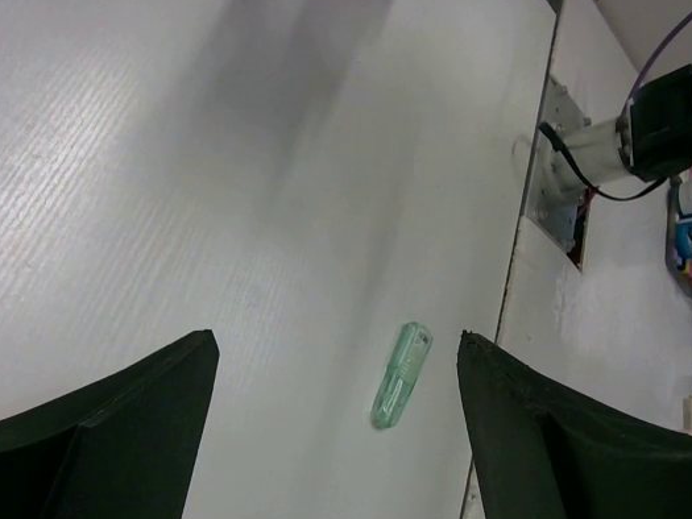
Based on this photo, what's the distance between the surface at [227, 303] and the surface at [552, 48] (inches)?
I'd say 21.7in.

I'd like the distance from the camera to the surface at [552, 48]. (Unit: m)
The surface at [552, 48] sits about 0.647m away.

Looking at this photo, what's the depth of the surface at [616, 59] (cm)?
Around 76.5cm.

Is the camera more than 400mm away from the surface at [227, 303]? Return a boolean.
false

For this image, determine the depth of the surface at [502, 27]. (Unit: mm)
The camera is 578mm from the surface at [502, 27].

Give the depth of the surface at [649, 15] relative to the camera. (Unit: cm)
Approximately 73.6cm.

